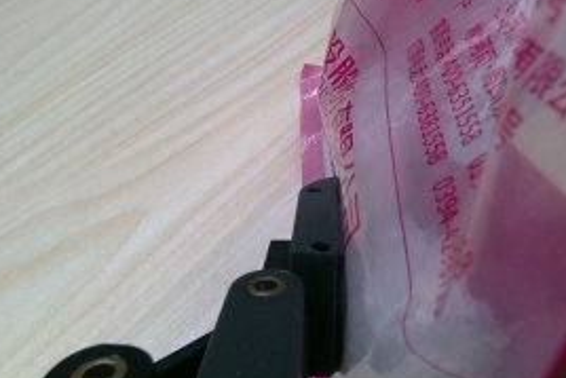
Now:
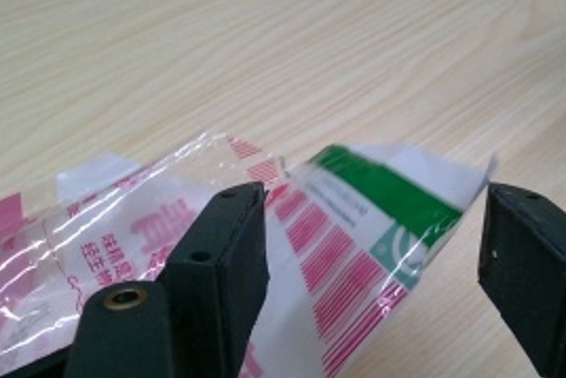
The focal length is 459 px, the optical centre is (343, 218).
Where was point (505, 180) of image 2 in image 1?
hidden
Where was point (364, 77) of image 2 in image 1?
[294, 18]
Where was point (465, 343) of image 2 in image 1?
hidden
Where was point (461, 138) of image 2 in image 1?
hidden
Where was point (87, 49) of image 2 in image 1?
out of view
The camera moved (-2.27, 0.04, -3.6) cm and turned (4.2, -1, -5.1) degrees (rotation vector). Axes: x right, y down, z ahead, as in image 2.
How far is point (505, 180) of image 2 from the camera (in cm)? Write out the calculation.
In image 1: hidden, so can't triangulate
Depth by eye ≈ 20.1 cm
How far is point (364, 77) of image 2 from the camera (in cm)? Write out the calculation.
In image 1: (294, 18)
Lens distortion: small
Without the rotation = (294, 18) rotated by (-4.2, 1, 5.1) degrees = (319, 54)
Parallax in x = 319 − 364 = -45 px
Pixels from centre = 319 − 343 = -24 px
Depth = (focal length × move right − pixels from centre × move ahead) ÷ parallax = (459 × (-2.27) − (-24) × (-3.6)) ÷ (-45) = (-1041.93 − 86.4) ÷ (-45) = -1128.33 ÷ (-45) = 25.1 cm
